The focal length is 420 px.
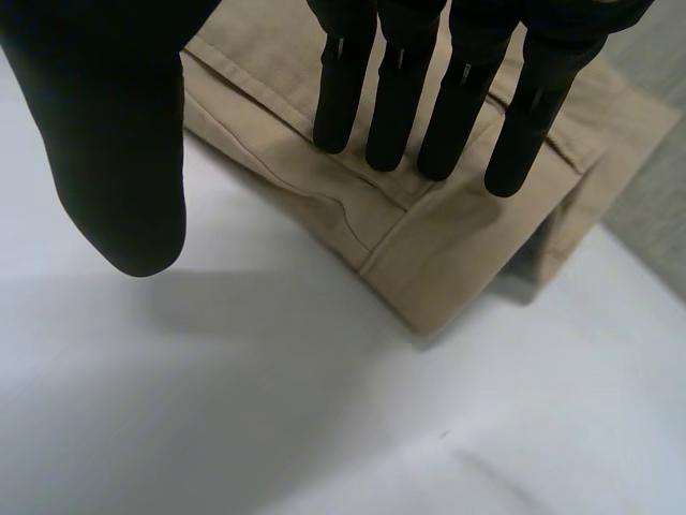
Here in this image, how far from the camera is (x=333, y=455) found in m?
0.269

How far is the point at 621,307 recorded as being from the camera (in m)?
0.456

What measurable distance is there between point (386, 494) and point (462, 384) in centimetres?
10.5

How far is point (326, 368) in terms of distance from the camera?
302 millimetres

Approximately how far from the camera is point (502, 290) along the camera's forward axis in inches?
16.02

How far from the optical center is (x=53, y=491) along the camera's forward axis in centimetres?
21.3

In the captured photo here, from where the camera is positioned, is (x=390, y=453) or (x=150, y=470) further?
(x=390, y=453)

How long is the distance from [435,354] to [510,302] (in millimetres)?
112

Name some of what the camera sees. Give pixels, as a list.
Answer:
- cloth [450,225]

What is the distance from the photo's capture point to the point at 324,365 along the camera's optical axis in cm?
30.3

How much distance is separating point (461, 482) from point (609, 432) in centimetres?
15.4

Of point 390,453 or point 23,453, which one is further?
point 390,453

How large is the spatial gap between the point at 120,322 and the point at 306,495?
0.527ft

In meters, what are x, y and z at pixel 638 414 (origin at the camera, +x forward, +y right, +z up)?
(0.367, 0.263, -0.141)

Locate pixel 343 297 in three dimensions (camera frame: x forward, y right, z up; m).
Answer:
(0.342, 0.003, -0.035)

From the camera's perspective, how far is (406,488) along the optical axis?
10.68 inches

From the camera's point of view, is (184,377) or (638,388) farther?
(638,388)

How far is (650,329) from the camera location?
1.470ft
